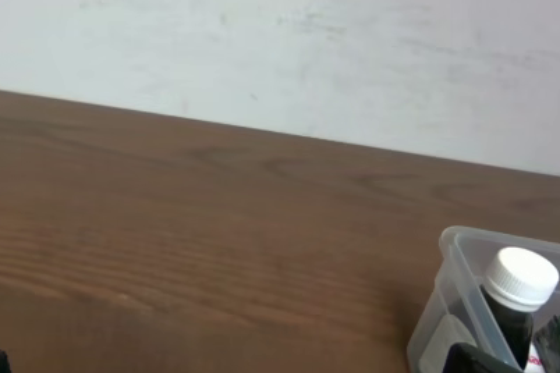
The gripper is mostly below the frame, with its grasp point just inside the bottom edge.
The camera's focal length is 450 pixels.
### Looking at the image, is the bottle situated on the gripper's left or right?
Right

### Depth estimate for the bottle, please.
Approximately 22.8 cm

